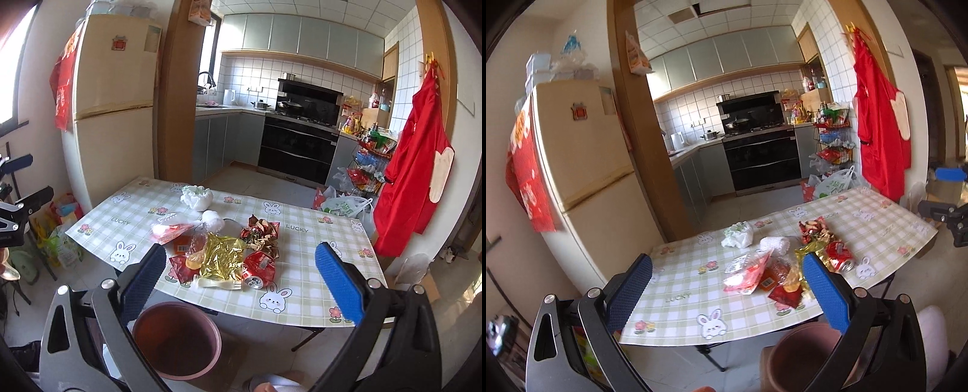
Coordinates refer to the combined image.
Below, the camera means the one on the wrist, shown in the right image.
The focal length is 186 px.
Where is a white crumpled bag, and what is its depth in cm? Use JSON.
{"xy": [739, 235], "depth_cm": 67.4}
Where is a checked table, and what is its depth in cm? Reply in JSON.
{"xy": [679, 301], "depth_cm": 52.2}
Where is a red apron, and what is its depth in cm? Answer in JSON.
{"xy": [877, 133], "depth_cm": 71.2}
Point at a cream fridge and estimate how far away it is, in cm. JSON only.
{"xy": [585, 169], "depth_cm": 55.6}
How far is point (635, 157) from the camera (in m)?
0.897
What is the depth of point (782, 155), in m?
2.201
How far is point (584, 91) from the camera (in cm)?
51.7
